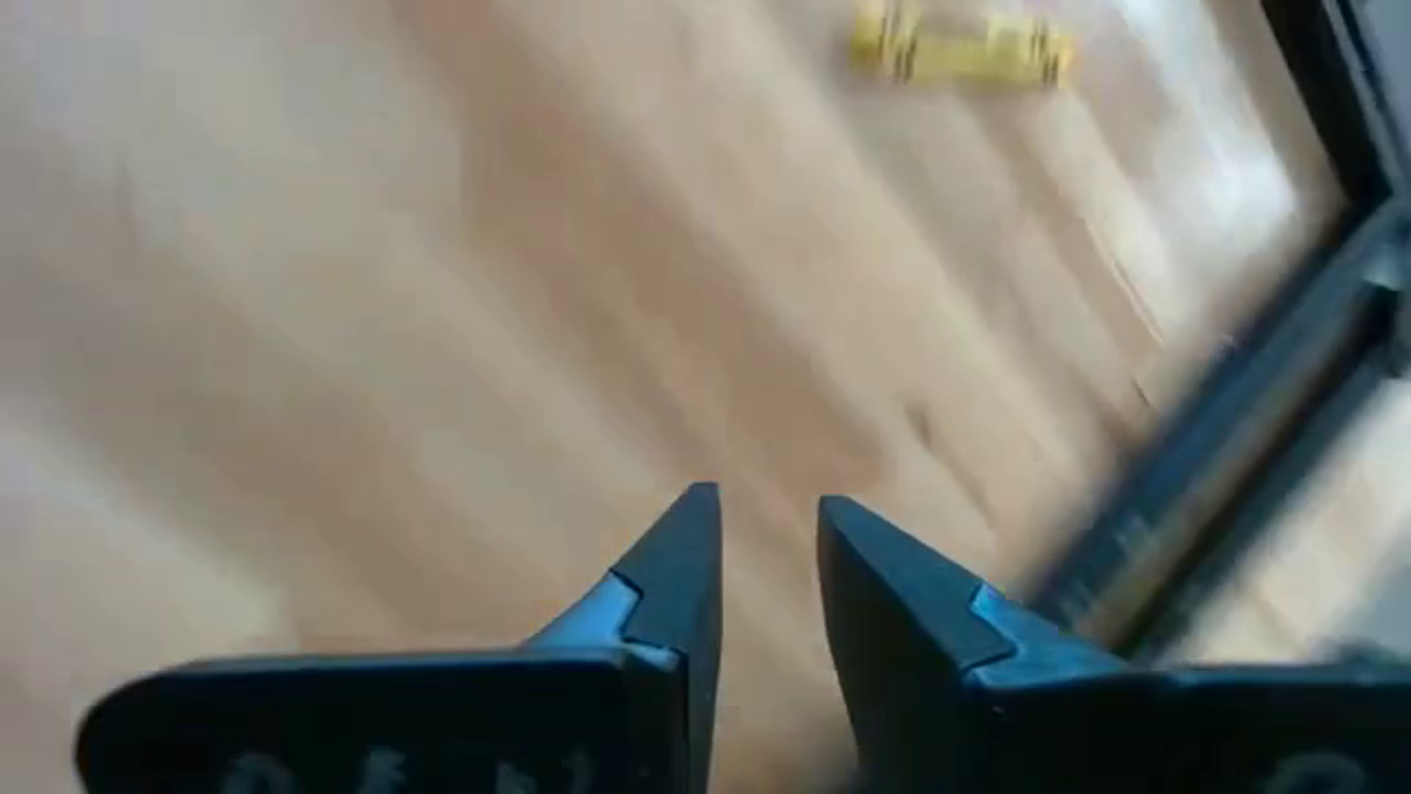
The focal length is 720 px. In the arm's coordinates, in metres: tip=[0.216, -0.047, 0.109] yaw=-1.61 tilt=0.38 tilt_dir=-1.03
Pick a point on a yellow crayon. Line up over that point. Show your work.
Yellow crayon: at (966, 51)
Where the gripper would land: (626, 398)
Error right in the image: about 0.124 m
Error up in the image: about 0.117 m
Image right, in the arm's axes = (cos(yaw), sin(yaw)) = (cos(-1.61), sin(-1.61)) = (-0.039, -0.999)
Image up, in the arm's axes = (-sin(yaw), cos(yaw)) = (0.999, -0.039)
Move = error right * image right + error up * image up = 0.124 * (-0.039, -0.999) + 0.117 * (0.999, -0.039) = (0.112, -0.128) m
New position = tip + move = (0.216, -0.047) + (0.112, -0.128) = (0.328, -0.175) m
Length of the move = sqrt(0.112^2 + (-0.128)^2) = 0.170 m
Lined up to begin with (within 0.02 m)? 0.170 >= 0.02, so no
